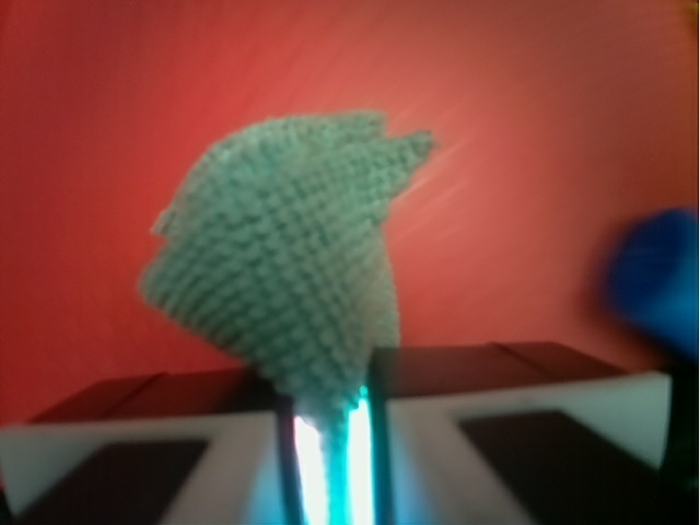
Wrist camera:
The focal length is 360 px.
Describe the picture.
A gripper pinches a textured greenish cloth above a blurry red surface, with a blue object off to the right.
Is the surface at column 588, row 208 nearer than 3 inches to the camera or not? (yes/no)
No
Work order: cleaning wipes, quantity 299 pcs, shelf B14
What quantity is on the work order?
299 pcs
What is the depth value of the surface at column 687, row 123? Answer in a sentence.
Along the camera's viewing axis, the surface at column 687, row 123 is 4.2 inches out.
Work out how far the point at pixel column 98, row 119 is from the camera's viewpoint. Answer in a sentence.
Measured from the camera, the point at pixel column 98, row 119 is 4.2 inches away.
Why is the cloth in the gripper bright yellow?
The cloth isn't yellow; it's a muted green.
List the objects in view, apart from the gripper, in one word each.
Cloth, unknown
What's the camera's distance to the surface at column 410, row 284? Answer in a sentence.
The camera is separated from the surface at column 410, row 284 by 4.4 inches.
